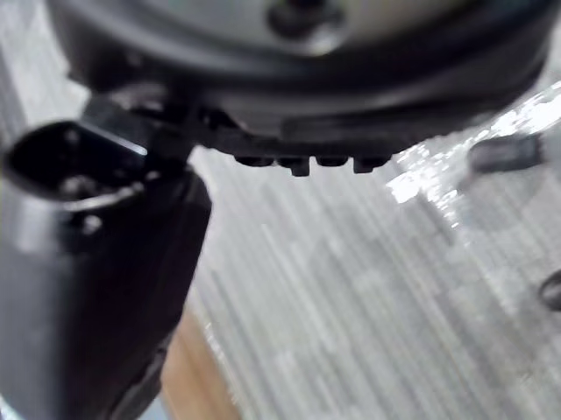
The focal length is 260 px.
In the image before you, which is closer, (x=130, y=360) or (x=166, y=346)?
(x=130, y=360)

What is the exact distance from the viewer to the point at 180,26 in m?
0.040

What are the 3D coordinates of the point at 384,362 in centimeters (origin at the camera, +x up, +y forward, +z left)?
(-41.6, 74.1, -27.6)

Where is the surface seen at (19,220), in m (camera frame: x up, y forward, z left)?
(-0.001, 0.043, 0.044)

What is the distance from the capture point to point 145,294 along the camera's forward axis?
65mm

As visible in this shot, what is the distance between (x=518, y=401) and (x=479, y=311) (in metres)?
0.231

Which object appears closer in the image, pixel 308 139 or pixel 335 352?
pixel 308 139

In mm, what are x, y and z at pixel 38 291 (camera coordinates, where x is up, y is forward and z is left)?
(-14, 46, 44)

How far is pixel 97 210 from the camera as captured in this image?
0.047 metres

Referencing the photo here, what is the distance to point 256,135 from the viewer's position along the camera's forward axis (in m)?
0.062

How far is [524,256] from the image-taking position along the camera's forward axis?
538mm

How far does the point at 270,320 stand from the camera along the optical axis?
0.932 m

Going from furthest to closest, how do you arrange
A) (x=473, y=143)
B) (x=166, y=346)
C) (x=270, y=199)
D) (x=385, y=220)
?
1. (x=270, y=199)
2. (x=385, y=220)
3. (x=473, y=143)
4. (x=166, y=346)

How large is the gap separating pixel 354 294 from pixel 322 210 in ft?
0.839

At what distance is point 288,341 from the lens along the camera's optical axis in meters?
0.906

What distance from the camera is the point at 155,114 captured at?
54 mm

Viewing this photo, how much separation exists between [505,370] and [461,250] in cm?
29.4

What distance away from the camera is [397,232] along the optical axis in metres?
0.657

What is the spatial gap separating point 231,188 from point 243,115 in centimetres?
88.0

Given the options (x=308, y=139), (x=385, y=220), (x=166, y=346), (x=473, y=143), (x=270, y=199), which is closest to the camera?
(x=308, y=139)

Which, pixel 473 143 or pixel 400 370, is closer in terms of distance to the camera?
pixel 473 143

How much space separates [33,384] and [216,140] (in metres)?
0.064
